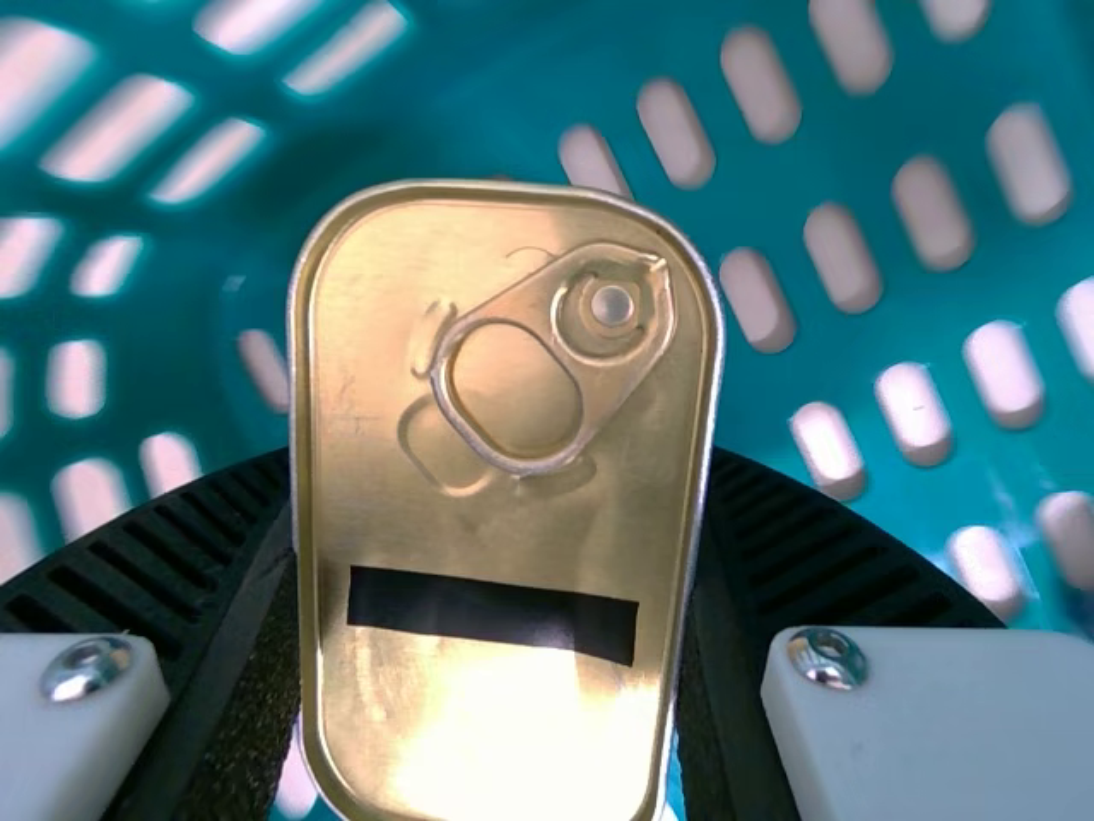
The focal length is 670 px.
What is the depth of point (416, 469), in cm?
9.5
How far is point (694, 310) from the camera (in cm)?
8.9
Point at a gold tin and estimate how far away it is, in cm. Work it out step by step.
Position in the image: (496, 522)
Edge pixels: (294, 501), (705, 501)
Size in the image = 705 - 294 = 411 px
Physical size ~ 5.8 cm
Distance from the camera = focal length * physical size / size in the image = 670 * 5.8 / 411 = 9.5 cm
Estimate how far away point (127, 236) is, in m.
0.128
